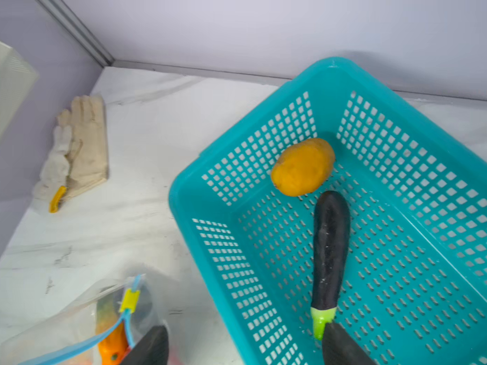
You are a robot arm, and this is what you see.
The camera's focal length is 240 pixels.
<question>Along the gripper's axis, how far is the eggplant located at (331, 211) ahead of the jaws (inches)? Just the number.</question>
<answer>7.5</answer>
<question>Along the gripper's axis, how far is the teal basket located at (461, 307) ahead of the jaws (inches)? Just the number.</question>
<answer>4.5</answer>
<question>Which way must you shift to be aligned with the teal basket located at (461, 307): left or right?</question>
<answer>right</answer>
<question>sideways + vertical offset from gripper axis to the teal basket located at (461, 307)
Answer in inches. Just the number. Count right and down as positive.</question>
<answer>(9.5, 4.8)</answer>
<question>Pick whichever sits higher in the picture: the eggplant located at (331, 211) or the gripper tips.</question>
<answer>the eggplant located at (331, 211)</answer>
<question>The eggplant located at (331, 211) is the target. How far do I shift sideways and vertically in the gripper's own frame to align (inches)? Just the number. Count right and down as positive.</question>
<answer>(4.4, 2.0)</answer>
